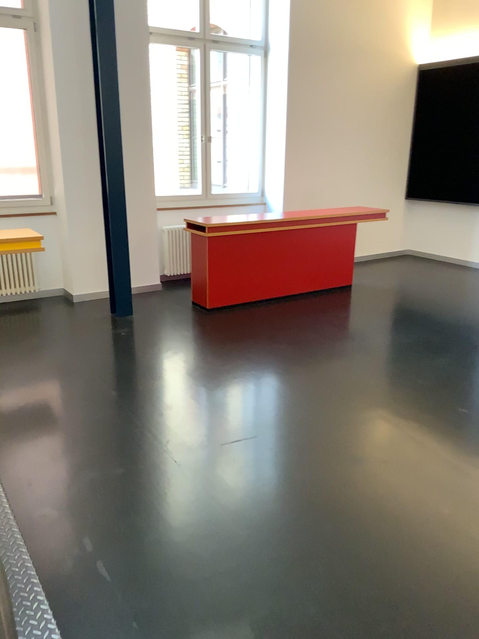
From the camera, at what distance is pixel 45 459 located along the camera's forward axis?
276cm

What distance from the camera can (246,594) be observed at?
6.40 ft

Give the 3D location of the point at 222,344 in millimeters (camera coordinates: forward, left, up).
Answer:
(4445, 138, -268)

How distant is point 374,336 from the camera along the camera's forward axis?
4.62 metres

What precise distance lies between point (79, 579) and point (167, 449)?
95cm

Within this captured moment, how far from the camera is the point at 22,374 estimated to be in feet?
12.5

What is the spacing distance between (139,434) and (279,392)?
103cm

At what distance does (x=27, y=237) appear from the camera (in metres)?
4.30

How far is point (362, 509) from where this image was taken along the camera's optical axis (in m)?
2.42

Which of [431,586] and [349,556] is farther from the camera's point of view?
[349,556]

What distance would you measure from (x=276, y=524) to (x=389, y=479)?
0.67 metres

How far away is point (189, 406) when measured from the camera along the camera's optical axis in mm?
3367

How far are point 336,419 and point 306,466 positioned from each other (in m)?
0.57

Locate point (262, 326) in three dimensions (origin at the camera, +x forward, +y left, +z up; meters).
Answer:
(4.89, -0.22, -0.13)

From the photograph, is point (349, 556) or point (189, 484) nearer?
point (349, 556)

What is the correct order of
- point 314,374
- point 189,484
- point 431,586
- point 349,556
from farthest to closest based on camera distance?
point 314,374
point 189,484
point 349,556
point 431,586

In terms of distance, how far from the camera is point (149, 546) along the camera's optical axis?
85.5 inches

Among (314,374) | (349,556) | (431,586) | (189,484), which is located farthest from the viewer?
(314,374)

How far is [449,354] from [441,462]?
1.67 meters

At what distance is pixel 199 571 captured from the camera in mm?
2051

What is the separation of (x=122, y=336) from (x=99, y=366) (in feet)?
2.09

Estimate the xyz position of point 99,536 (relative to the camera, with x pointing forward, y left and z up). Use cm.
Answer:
(222, 58, -94)
